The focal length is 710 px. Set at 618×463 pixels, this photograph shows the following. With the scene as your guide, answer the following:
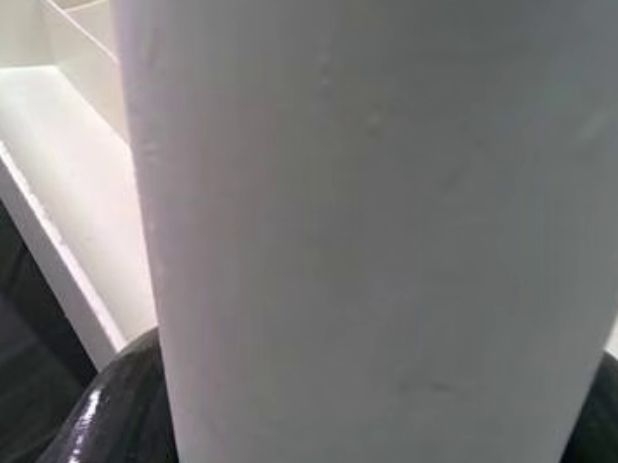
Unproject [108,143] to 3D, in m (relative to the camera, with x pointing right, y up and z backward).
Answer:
(-0.076, 0.033, -0.266)

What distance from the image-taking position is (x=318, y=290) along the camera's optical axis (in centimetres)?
5.0

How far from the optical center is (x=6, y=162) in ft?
0.646

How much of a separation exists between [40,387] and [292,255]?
139mm

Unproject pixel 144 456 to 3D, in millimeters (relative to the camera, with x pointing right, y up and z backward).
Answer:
(-15, -20, -61)

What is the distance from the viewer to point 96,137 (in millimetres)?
270

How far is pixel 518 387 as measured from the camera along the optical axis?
0.052 m

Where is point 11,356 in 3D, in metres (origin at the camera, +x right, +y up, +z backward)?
(-0.077, -0.032, -0.176)

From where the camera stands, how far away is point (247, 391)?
5.3 centimetres

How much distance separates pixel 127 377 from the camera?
2.69 inches

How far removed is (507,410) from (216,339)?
2.3 centimetres

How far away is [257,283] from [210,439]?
0.60 inches

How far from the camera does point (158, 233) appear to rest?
55mm

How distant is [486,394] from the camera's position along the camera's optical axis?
5.2cm

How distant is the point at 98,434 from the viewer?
63 mm
